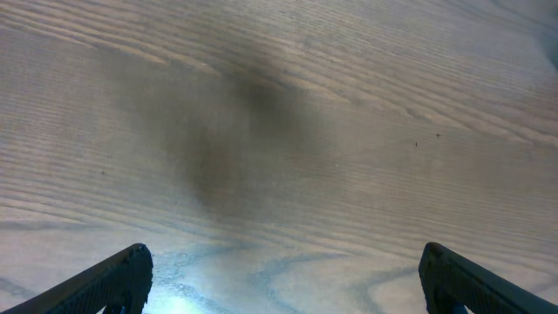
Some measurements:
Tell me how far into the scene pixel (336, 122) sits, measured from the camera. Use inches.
The camera is 13.6in from pixel (336, 122).
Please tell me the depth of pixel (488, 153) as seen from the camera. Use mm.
About 384mm.
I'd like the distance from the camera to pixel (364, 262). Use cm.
Somewhere near 31.3cm.
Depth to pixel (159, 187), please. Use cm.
28.6cm, roughly.
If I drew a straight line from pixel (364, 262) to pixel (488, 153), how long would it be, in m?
Just about 0.237m.
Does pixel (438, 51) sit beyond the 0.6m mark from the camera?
No
